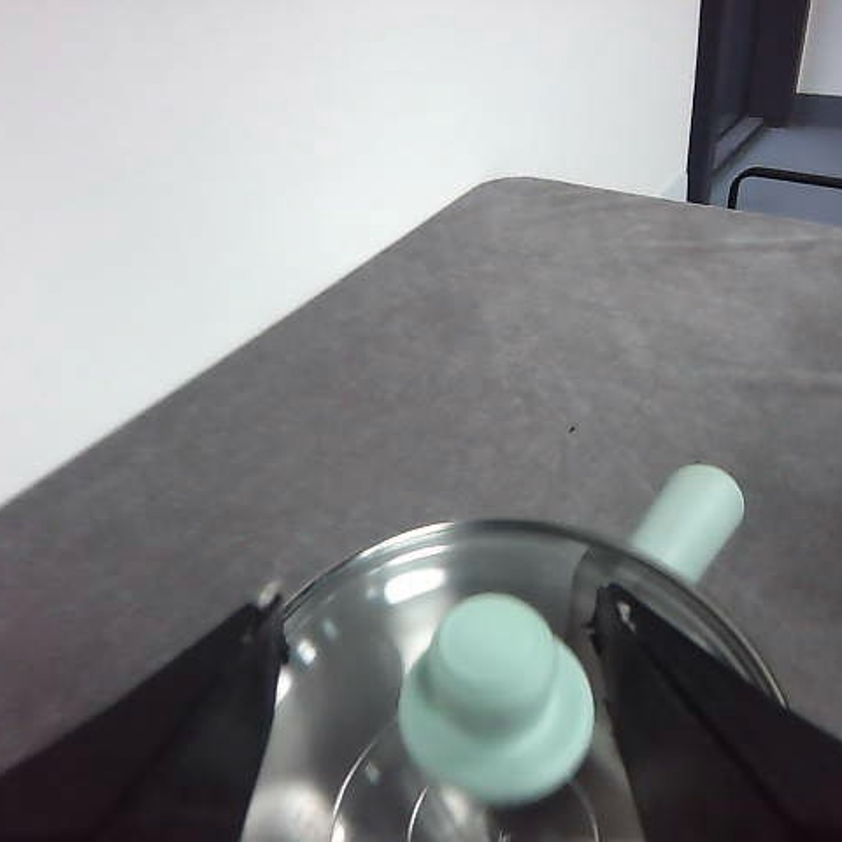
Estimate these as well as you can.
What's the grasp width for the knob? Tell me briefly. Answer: It measures about 4.6 cm.
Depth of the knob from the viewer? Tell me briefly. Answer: 18.8 cm or so.
